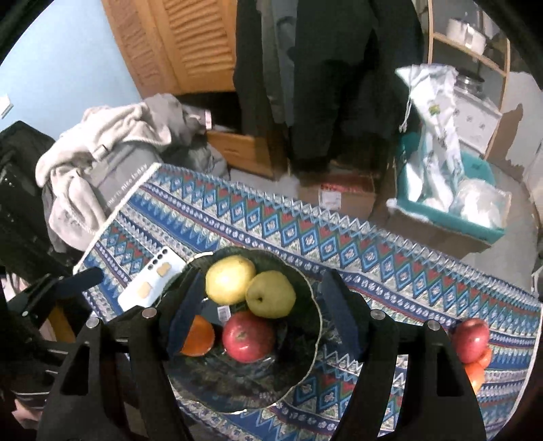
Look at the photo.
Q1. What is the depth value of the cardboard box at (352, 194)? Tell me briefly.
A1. The camera is 25.0 inches from the cardboard box at (352, 194).

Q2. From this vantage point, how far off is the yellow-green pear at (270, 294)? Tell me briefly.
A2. The yellow-green pear at (270, 294) sits about 9.0 inches away.

